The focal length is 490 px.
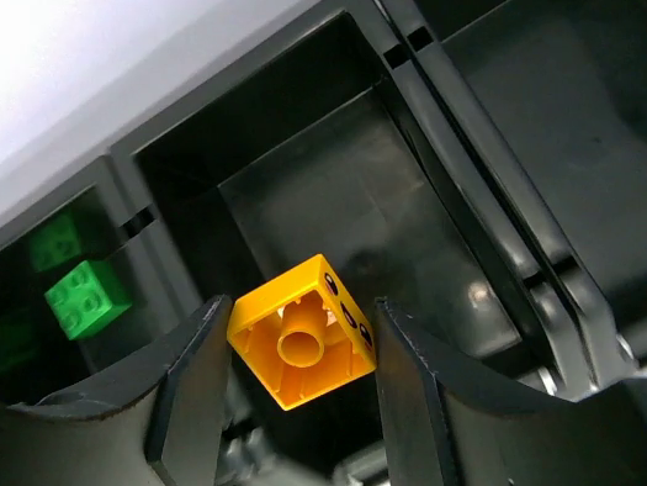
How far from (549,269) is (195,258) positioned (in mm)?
130

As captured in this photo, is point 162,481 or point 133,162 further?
point 133,162

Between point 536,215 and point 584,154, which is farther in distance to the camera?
point 584,154

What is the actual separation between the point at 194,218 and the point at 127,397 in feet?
0.495

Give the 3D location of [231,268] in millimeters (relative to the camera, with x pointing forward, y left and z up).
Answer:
(232, 45, -12)

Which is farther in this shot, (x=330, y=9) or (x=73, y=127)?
(x=73, y=127)

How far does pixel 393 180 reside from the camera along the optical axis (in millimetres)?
245

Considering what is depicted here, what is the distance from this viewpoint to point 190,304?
0.591 feet

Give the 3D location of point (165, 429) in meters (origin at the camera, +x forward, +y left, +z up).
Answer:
(0.079, 0.026, -0.031)

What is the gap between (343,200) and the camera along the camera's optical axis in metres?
0.250

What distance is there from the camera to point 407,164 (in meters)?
0.243

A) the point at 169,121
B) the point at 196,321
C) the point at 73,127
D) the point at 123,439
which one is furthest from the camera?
the point at 73,127

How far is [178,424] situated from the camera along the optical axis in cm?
8.7

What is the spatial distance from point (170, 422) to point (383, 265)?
0.569 ft

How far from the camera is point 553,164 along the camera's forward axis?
0.228 meters

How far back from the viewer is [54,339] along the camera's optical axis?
262 mm

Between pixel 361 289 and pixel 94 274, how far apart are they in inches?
5.65

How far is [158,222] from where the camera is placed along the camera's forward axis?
0.185 meters

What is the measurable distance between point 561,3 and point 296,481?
0.790ft

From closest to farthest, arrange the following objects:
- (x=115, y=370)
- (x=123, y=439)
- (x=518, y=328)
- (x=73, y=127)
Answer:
(x=123, y=439) < (x=115, y=370) < (x=518, y=328) < (x=73, y=127)

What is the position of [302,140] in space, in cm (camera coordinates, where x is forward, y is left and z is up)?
(25.5, 1.1, 5.4)

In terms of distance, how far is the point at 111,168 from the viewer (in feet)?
0.628

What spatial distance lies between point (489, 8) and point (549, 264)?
14.2cm
